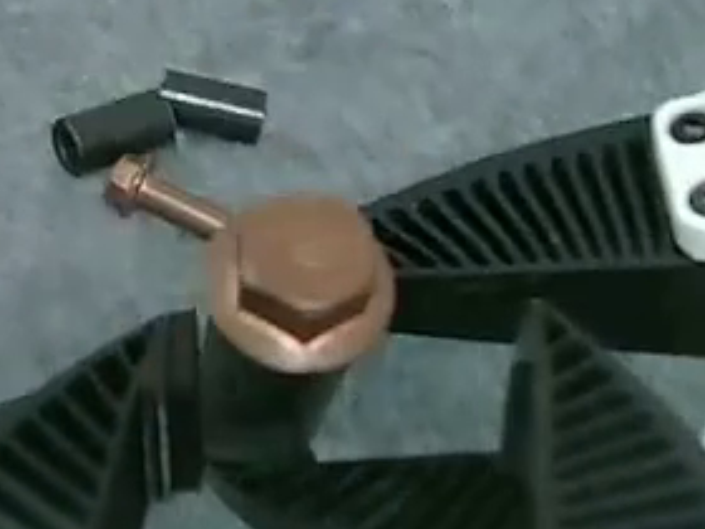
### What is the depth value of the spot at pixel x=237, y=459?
14.4cm.

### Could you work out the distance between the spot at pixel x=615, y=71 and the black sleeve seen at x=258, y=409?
34.5cm.

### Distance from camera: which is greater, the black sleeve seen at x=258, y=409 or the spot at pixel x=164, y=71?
The spot at pixel x=164, y=71.

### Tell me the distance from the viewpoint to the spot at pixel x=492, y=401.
33.6cm.

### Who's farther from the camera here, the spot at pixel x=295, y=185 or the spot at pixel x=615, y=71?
The spot at pixel x=615, y=71.

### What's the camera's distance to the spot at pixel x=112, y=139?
33.7cm.

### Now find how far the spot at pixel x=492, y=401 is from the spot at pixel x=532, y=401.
22.5cm.

